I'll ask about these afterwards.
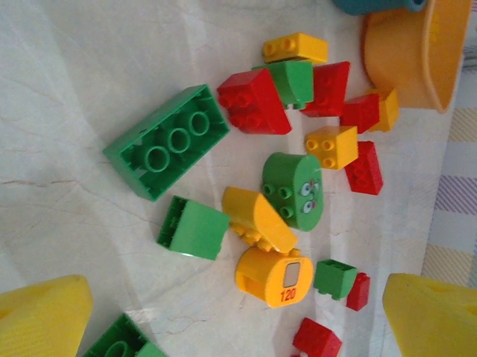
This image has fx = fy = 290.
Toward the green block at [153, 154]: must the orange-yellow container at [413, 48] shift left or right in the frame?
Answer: Left.
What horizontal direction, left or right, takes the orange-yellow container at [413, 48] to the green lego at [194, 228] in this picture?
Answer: Left.
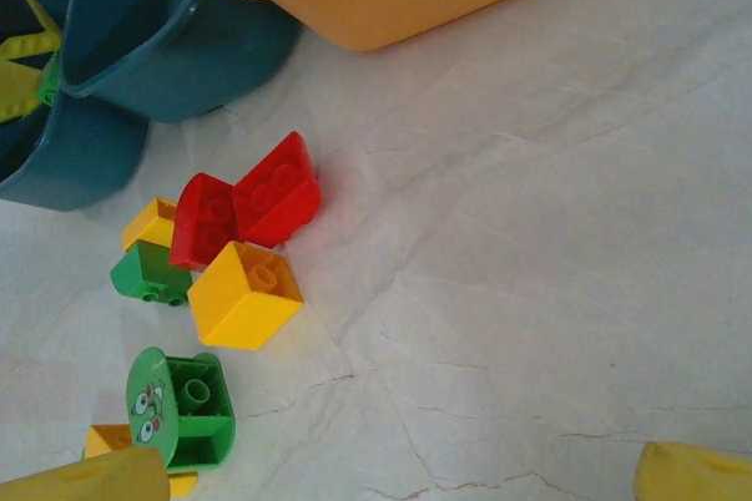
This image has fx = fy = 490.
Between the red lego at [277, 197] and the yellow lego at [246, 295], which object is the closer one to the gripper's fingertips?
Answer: The yellow lego.
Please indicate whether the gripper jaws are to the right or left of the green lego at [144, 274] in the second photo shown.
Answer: Right.
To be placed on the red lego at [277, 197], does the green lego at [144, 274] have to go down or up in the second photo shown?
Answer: Up.
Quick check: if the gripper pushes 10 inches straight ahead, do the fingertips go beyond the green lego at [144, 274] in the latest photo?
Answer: Yes.
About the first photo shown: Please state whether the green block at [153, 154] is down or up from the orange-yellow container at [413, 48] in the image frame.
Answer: Down.
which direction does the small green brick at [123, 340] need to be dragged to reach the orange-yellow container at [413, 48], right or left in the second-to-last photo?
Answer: Right.
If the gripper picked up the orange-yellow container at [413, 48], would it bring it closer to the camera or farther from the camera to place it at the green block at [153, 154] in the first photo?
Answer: Closer.
